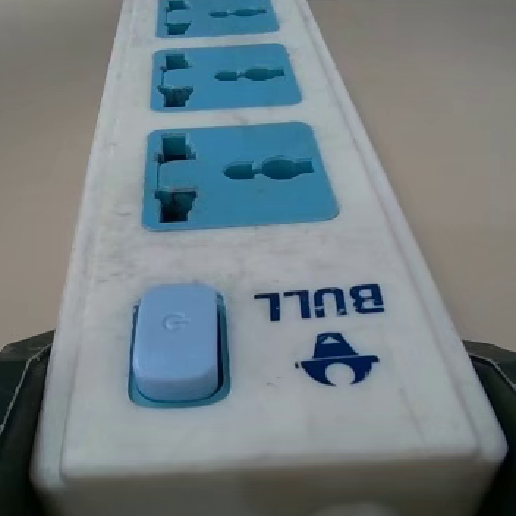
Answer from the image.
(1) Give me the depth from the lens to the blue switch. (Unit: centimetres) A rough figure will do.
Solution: 7
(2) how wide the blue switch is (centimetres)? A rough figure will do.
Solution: 1
